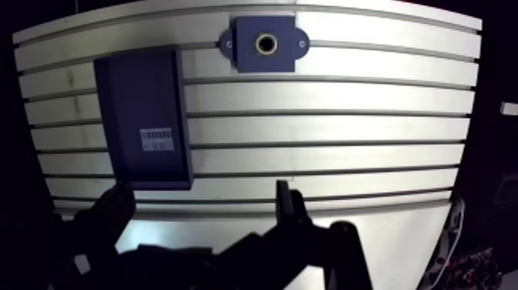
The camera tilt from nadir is 23°.
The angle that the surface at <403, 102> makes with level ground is 0°.
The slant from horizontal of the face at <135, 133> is 0°.
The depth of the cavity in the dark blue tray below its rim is 0.022 m.
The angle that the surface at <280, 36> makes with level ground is 2°.
